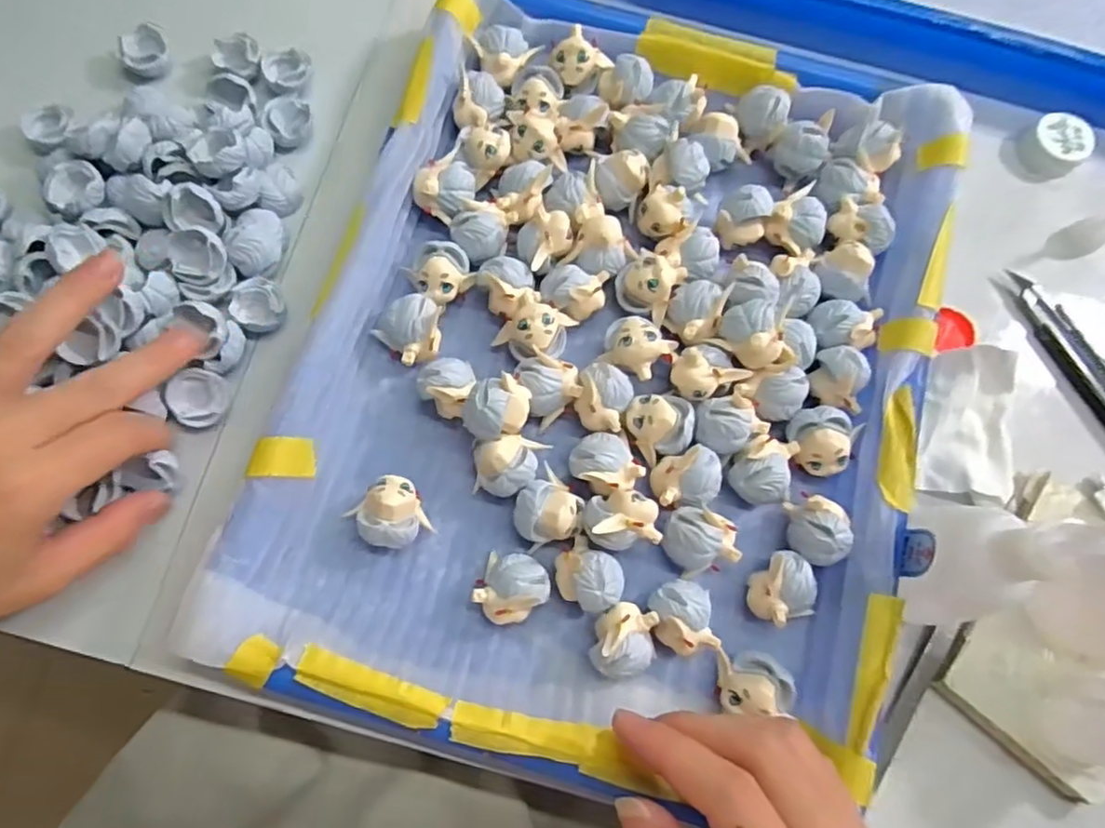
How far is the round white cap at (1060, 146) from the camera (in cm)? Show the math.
Edges: (1015, 146), (1095, 146)
True size ~ 4.0 cm
Size in the image = 1095 - 1015 = 80 px
Focal length ~ 650 px
Distance = focal length * true size / size in the image = 650 * 4.0 / 80 = 32.5 cm
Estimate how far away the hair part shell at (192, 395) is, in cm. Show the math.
Edges: (161, 398), (231, 398)
True size ~ 3.0 cm
Size in the image = 231 - 161 = 70 px
Distance = focal length * true size / size in the image = 650 * 3.0 / 70 = 27.9 cm
